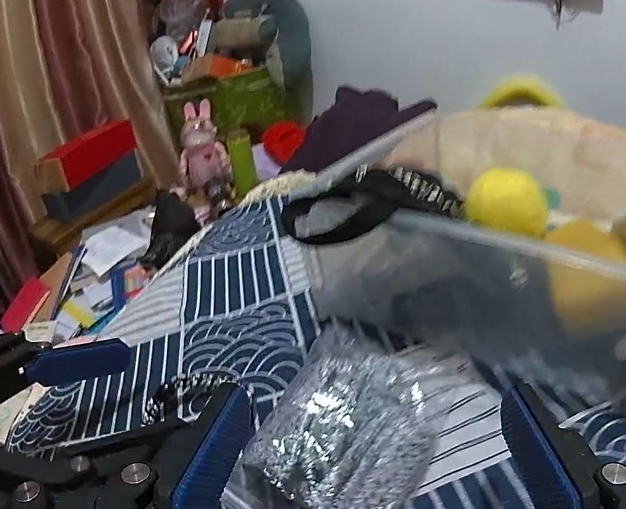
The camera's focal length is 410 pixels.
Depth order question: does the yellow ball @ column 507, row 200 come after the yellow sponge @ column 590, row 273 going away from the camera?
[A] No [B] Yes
B

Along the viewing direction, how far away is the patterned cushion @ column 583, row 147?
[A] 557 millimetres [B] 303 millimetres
A

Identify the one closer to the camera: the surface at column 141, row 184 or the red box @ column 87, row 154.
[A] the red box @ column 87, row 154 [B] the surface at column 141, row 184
A

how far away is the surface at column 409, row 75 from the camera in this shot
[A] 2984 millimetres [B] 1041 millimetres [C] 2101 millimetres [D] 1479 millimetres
D

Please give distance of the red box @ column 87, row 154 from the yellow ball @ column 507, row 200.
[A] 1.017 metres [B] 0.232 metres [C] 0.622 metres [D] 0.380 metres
A

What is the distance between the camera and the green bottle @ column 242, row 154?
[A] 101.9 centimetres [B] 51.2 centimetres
A

